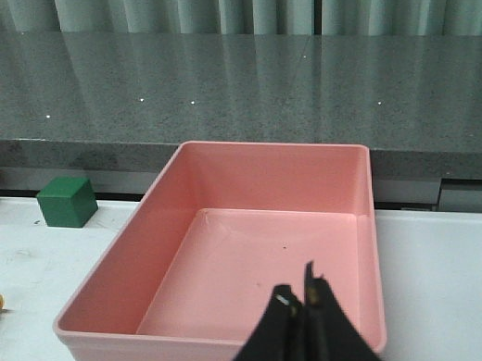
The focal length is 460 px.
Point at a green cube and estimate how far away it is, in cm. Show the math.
Position in the image: (67, 201)
Endpoints: (66, 177), (66, 226)
Apparent span = 226 - 177 = 49 px
Real span ≈ 6.6 cm
Depth = focal length · real span / apparent span = 460 · 6.6 / 49 = 62.0 cm
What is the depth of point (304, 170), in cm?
58.5
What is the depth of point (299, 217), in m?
0.609
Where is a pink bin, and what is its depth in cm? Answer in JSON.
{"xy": [229, 222], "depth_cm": 60.1}
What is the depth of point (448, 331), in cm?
44.7
